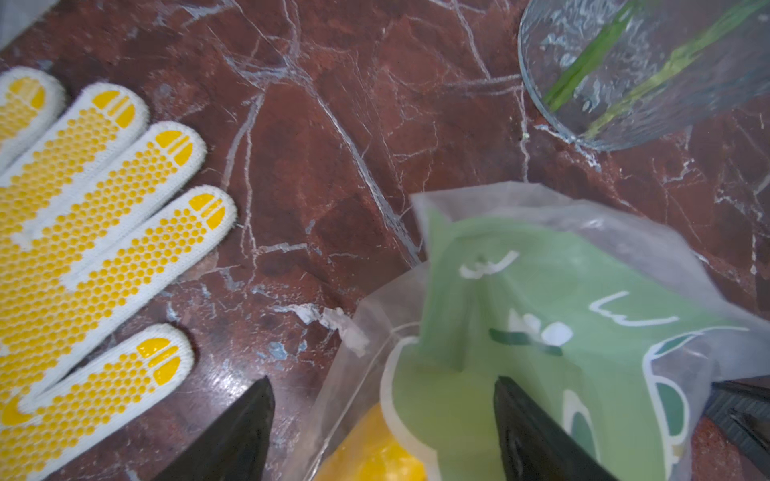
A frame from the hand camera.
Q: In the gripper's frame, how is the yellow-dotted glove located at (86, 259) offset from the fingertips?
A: left 142 mm, up 22 mm and forward 49 mm
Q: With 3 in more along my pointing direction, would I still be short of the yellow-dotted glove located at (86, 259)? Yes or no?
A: no
